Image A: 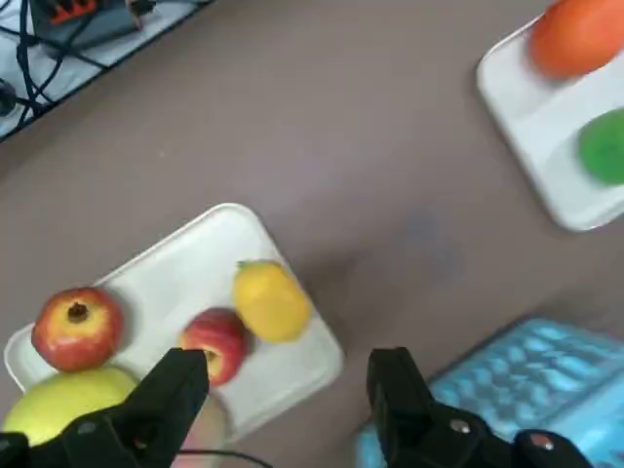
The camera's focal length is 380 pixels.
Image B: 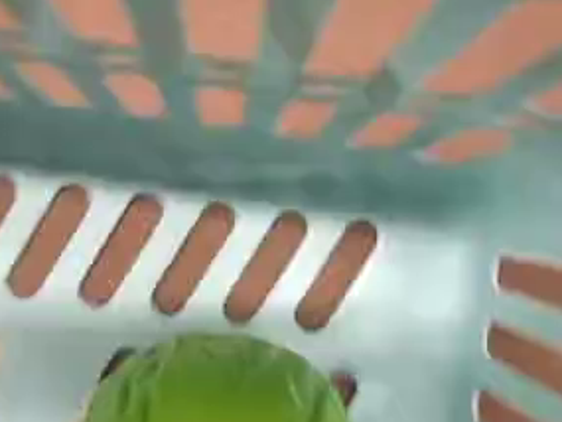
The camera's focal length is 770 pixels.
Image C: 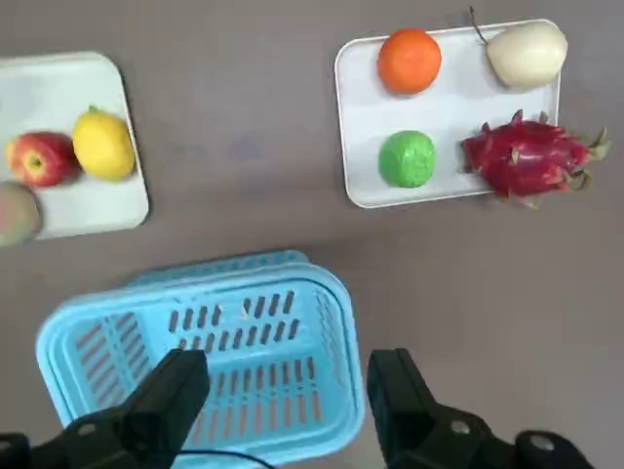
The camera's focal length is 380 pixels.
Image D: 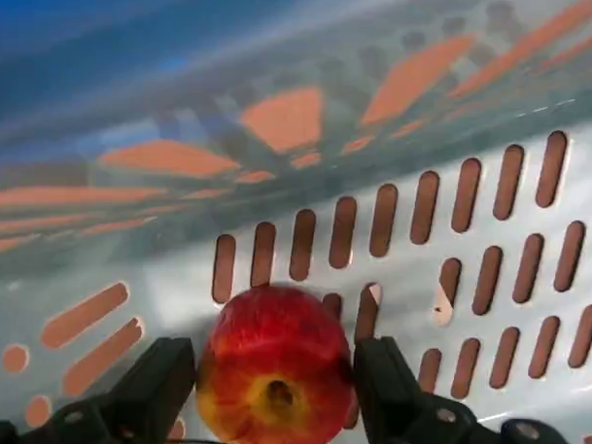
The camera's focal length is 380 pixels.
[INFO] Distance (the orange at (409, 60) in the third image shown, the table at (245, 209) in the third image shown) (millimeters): 280
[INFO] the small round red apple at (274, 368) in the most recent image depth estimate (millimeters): 127
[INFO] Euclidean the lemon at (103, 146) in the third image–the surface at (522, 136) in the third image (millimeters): 498
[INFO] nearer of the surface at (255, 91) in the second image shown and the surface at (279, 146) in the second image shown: surface at (255, 91) in the second image shown
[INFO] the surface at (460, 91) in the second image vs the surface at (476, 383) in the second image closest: surface at (460, 91) in the second image
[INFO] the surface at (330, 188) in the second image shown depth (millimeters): 231
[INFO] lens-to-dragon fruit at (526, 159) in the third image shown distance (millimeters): 453
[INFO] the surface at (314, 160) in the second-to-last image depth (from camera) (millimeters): 517
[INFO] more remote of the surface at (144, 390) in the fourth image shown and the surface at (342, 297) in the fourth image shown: surface at (342, 297) in the fourth image shown
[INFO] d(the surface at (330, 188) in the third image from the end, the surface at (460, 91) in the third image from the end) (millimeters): 95
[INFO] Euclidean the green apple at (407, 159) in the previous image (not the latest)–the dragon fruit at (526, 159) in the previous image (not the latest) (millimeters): 144
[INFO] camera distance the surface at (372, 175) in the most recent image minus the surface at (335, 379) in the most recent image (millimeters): 60
